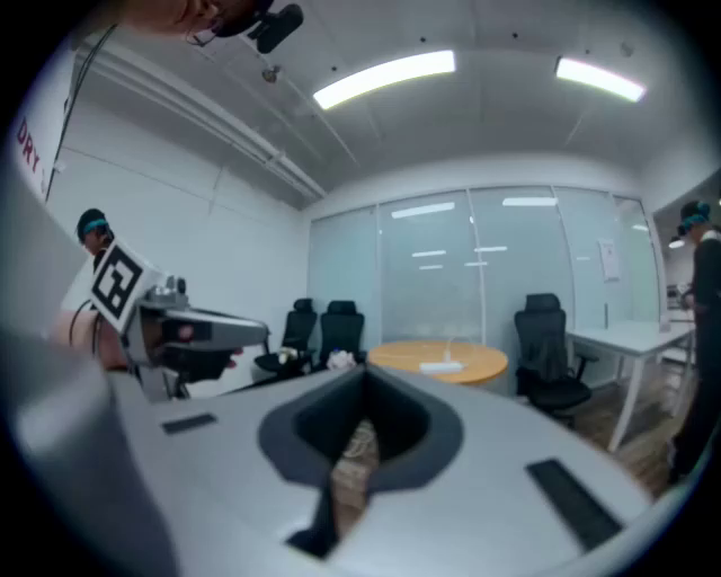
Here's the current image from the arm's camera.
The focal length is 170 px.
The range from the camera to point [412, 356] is 109.1 cm.
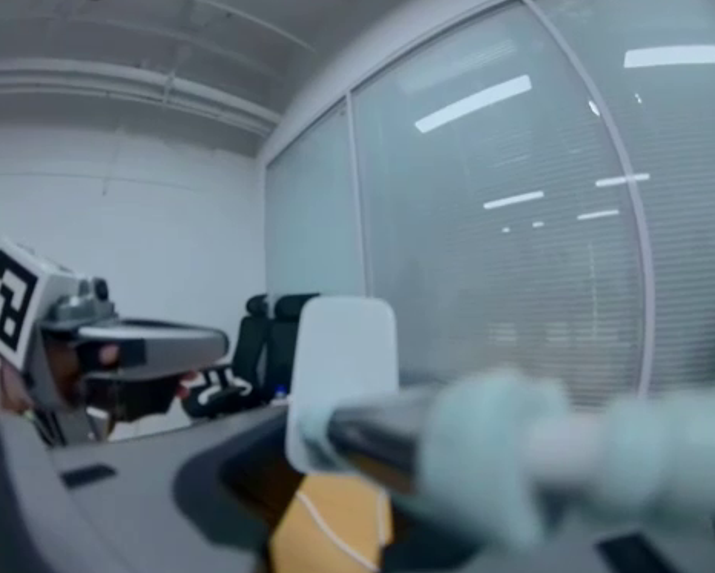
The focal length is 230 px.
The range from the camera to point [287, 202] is 166.7 cm.
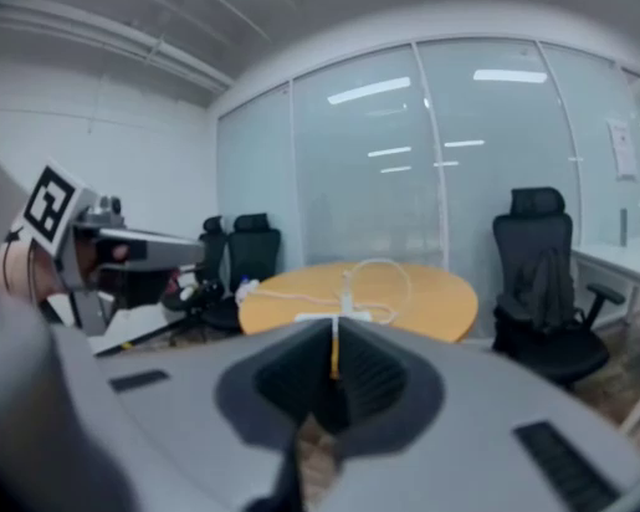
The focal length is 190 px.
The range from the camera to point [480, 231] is 93.2 cm.
